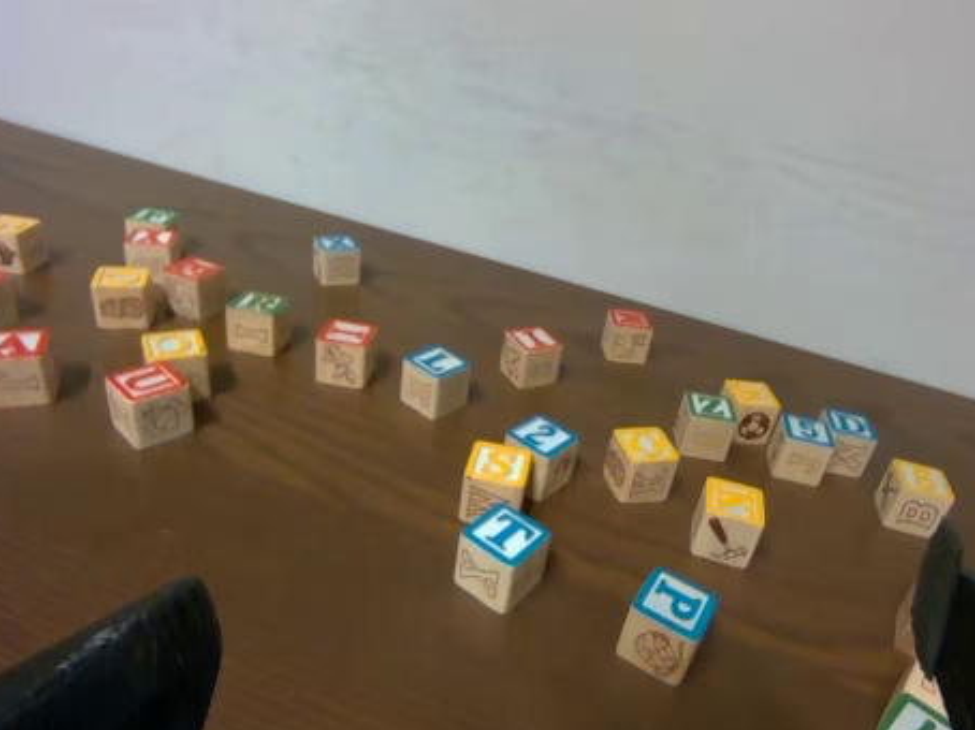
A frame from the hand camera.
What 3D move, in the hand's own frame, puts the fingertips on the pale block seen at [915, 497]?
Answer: 20.3 cm to the right, 15.6 cm down and 26.9 cm forward
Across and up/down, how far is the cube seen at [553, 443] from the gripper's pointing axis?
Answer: 0.7 cm to the left and 11.1 cm down
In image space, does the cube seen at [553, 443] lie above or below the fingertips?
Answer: above
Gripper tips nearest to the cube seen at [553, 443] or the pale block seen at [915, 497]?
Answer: the cube
